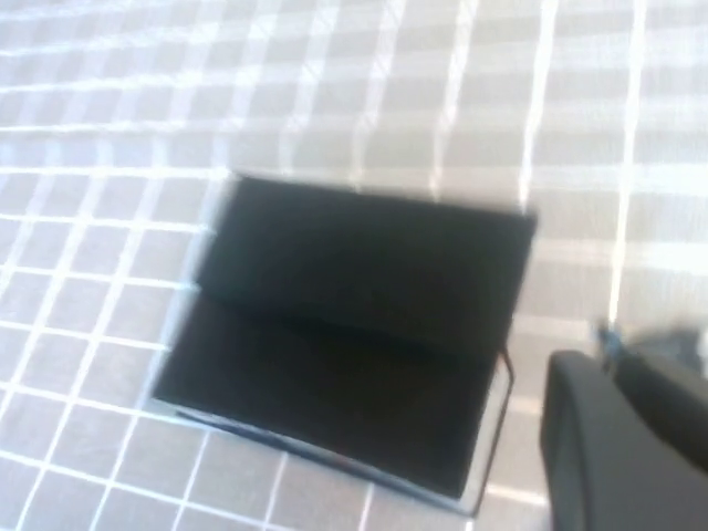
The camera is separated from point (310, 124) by 452 mm.
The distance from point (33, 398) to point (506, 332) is 299 mm.
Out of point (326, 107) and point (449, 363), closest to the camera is point (449, 363).
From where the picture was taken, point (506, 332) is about 307 mm away.
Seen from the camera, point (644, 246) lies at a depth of 341 mm.
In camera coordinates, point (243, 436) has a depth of 363 mm.
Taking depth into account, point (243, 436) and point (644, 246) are 232 mm apart.
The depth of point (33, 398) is 423 mm.
